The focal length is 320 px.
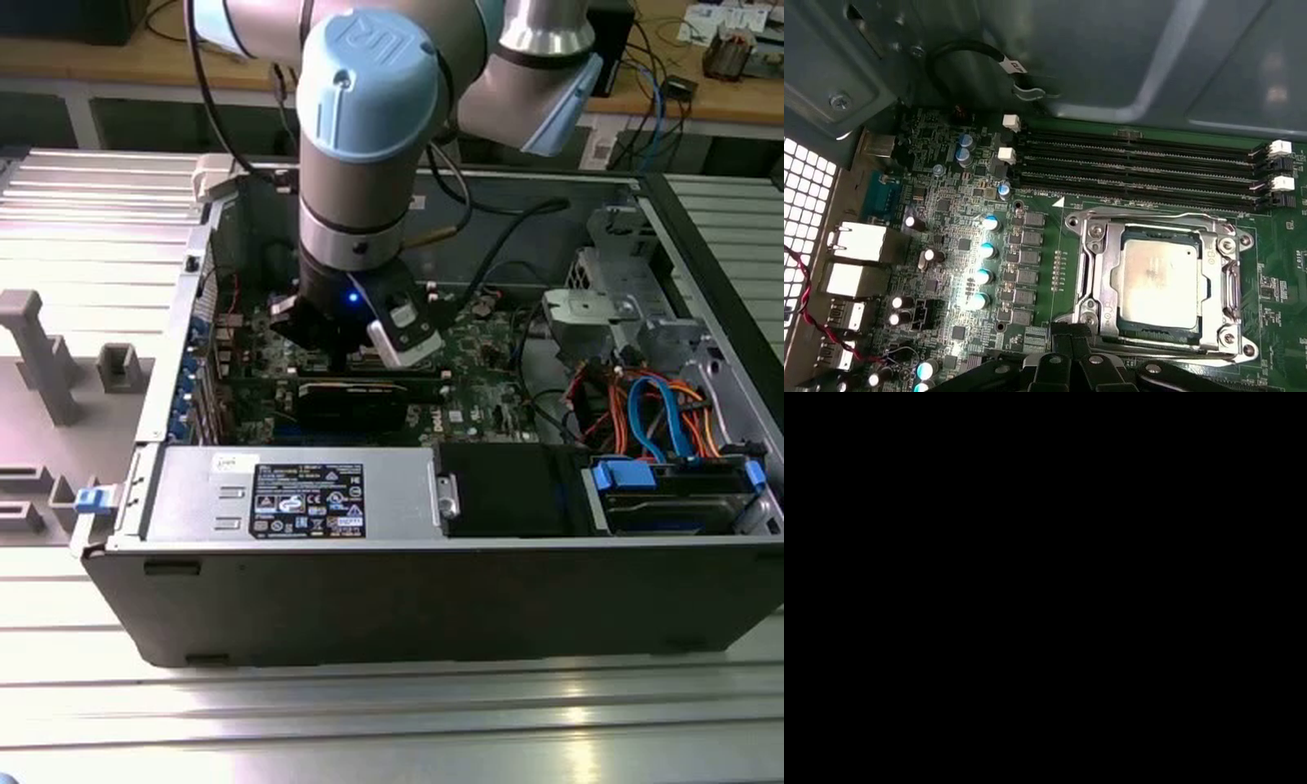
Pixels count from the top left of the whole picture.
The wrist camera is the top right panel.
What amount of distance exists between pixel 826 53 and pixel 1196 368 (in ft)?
0.69

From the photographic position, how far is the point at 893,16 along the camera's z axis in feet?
0.43

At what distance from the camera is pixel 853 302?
15.9cm

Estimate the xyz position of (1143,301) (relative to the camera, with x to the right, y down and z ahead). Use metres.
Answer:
(0.049, 0.051, 0.163)

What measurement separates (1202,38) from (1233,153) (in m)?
0.08

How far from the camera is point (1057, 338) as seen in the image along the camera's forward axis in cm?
13.1

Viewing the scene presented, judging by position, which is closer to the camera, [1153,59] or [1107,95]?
[1153,59]

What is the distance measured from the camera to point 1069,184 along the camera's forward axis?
185 mm

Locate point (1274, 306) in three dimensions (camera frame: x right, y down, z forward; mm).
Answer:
(120, 55, 167)

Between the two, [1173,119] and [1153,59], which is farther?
[1173,119]

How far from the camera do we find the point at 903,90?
155mm

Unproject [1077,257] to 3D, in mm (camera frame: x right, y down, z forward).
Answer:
(18, 31, 176)

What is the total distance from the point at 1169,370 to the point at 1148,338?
0.07m

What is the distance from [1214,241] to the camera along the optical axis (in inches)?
6.70

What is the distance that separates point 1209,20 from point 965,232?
150mm

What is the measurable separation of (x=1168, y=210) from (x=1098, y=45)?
9.5 centimetres

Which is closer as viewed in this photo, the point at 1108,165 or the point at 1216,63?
the point at 1216,63

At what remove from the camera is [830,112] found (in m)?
0.13

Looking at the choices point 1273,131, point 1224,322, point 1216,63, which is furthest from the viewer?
point 1273,131

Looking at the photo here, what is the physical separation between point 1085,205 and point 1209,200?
0.227ft

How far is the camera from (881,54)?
0.434 ft

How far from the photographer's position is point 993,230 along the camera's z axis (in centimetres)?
17.8

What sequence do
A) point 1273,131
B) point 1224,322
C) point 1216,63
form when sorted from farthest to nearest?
point 1273,131, point 1224,322, point 1216,63
